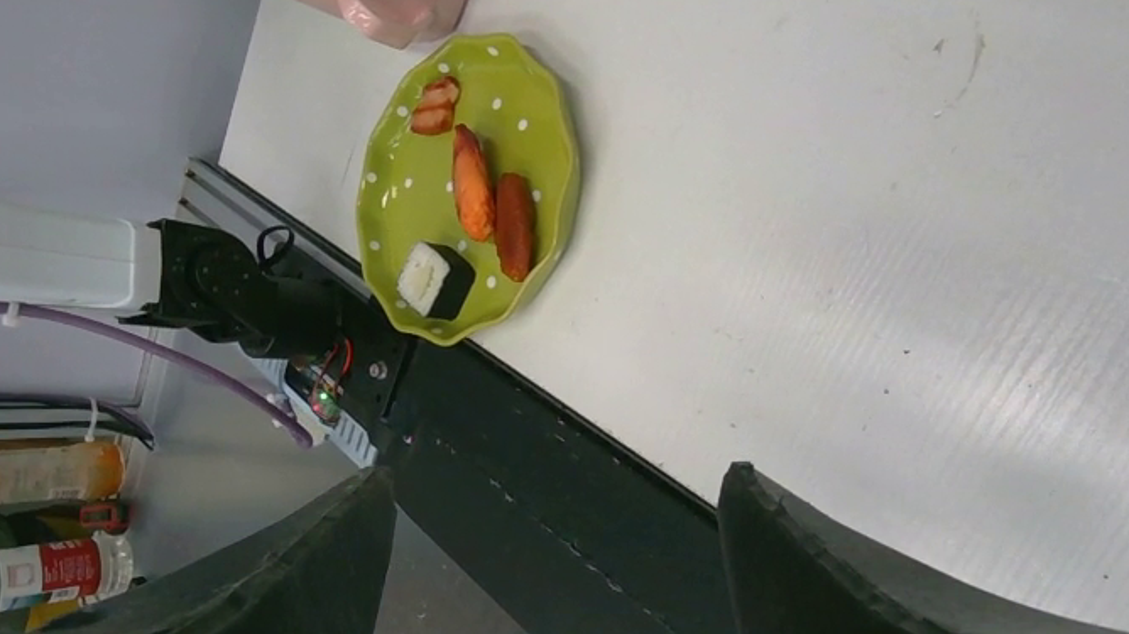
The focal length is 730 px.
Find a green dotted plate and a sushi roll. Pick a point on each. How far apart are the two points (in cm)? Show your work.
Green dotted plate: at (511, 109), depth ≈ 45.5 cm
Sushi roll: at (435, 278), depth ≈ 45.8 cm
Difference across the image ≈ 11.6 cm
Depth difference = 45.8 − 45.5 = 0.3 cm
Distance = √(difference across the image² + depth difference²) = √(11.6² + 0.3²) = 11.6 cm
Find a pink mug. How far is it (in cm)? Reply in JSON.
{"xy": [406, 10], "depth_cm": 45.7}
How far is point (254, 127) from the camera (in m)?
0.666
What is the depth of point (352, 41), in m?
0.574
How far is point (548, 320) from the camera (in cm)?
44.5
